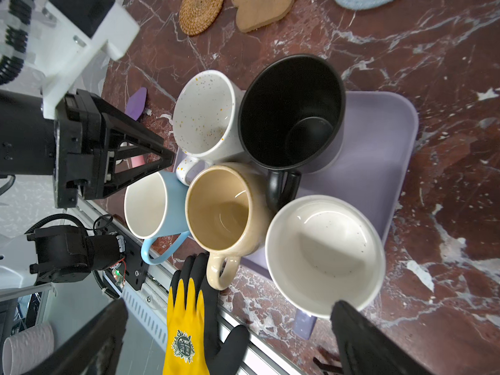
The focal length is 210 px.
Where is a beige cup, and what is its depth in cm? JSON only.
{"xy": [228, 214], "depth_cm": 28.3}
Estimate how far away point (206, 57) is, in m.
0.37
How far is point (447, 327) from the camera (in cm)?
18.5
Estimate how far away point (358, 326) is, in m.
0.07
